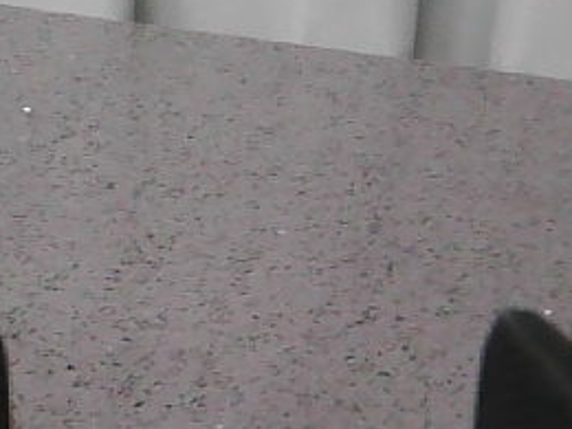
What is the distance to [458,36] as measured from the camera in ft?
2.058

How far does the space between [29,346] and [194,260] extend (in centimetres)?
8.1

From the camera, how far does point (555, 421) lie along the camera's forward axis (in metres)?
0.095

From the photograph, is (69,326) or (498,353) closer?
(498,353)

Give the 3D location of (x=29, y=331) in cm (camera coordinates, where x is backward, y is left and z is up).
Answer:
(-42.4, 10.0, -4.5)

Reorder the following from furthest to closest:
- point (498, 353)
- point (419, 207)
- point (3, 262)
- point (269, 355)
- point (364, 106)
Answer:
point (364, 106), point (419, 207), point (3, 262), point (269, 355), point (498, 353)

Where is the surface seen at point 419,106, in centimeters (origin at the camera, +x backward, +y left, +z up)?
(-58.0, -7.2, 5.8)

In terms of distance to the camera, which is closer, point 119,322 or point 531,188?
point 119,322

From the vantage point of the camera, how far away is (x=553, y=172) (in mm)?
538

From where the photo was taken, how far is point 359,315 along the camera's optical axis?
0.445 m

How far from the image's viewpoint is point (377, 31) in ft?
2.023

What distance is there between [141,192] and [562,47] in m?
0.261

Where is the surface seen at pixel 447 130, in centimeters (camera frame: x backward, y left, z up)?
(-56.2, -8.4, 4.4)

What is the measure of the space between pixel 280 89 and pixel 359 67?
5.3 centimetres

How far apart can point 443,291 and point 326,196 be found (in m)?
0.078

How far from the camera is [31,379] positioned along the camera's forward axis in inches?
15.93

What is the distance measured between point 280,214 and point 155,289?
76 mm

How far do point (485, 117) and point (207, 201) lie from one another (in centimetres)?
16.7

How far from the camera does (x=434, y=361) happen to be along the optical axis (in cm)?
42.8

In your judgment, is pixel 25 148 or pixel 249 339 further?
pixel 25 148

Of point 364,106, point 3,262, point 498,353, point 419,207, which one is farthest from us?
point 364,106

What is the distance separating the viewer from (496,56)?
0.623 meters

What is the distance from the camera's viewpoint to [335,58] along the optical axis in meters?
0.616
